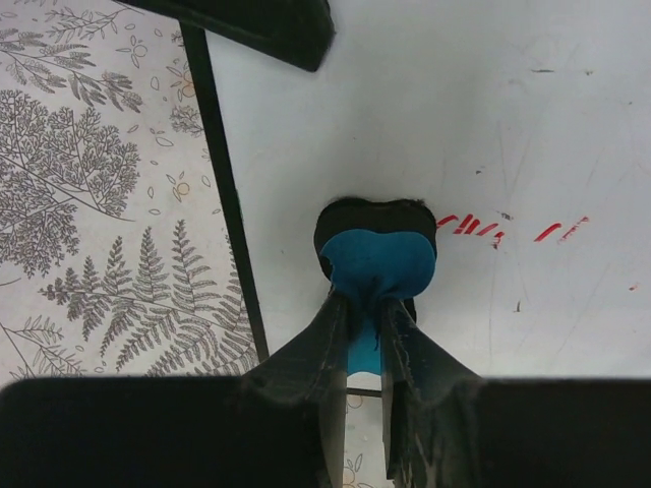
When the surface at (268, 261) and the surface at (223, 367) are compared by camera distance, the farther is the surface at (223, 367).
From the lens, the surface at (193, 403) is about 3.4 cm away.
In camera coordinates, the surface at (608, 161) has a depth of 11.4 cm.
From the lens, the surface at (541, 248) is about 13.9 cm away.
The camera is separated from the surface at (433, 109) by 11.2 cm.
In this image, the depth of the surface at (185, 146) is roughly 27.5 cm.
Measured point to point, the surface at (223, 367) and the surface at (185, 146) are 13.3 cm apart.
